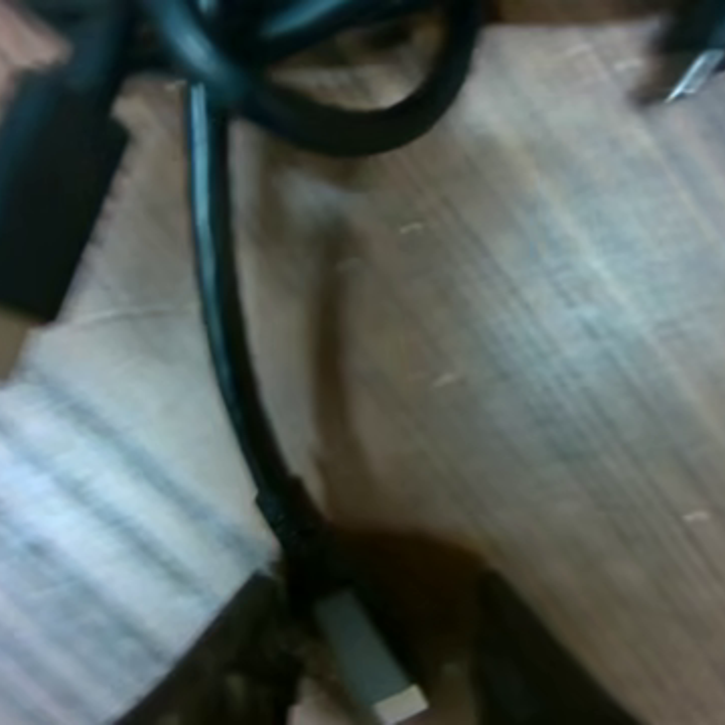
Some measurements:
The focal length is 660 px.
[request] In the tool frame, what is the left/right and up/down move toward the black USB plug @ x=27, y=218?
[reply] left: 3.5 cm, then up: 5.7 cm
